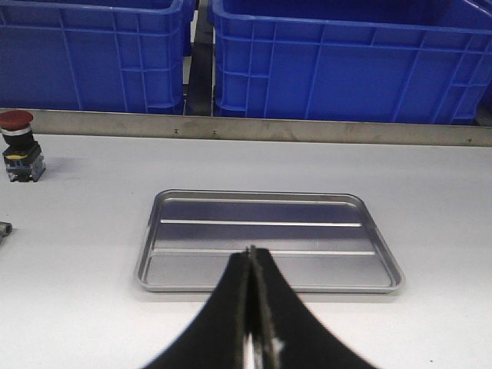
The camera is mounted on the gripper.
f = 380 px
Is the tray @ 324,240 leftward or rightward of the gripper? Right
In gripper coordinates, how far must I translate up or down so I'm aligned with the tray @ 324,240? Down 12.7 centimetres
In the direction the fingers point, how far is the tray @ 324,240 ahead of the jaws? 24.3 centimetres
